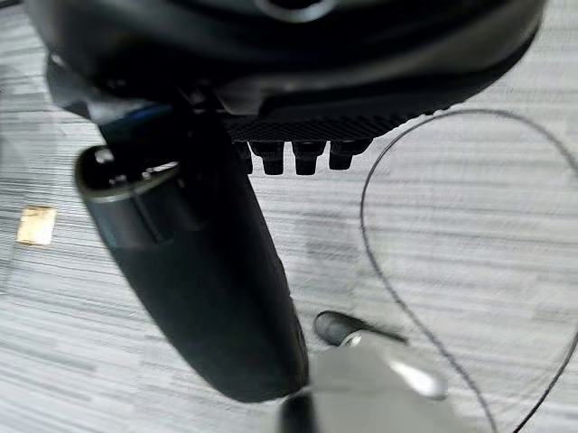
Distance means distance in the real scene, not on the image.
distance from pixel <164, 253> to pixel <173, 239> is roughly 0.004 m
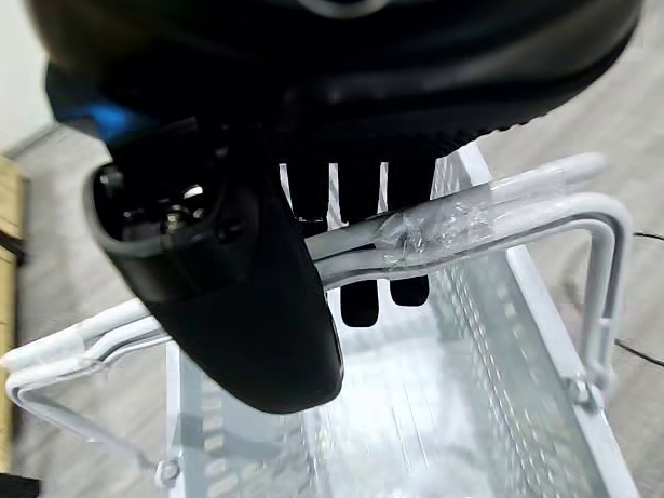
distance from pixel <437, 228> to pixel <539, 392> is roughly 0.183 m
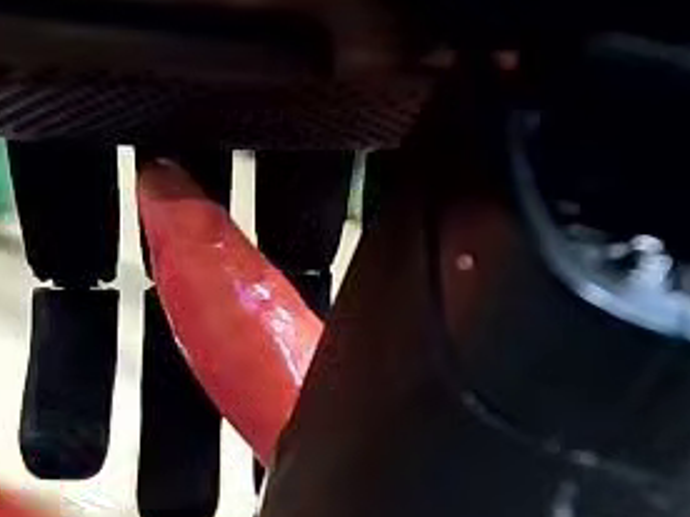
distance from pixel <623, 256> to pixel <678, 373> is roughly 0.008 m
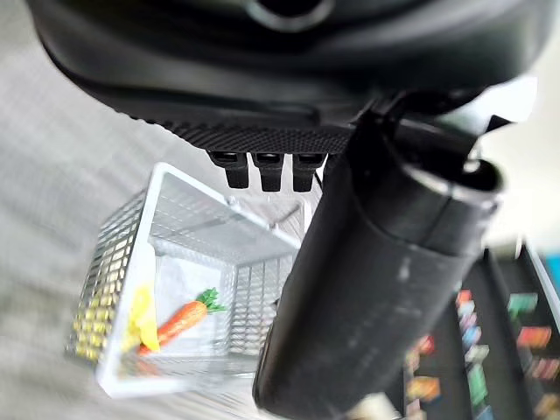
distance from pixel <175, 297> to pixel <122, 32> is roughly 0.562 m
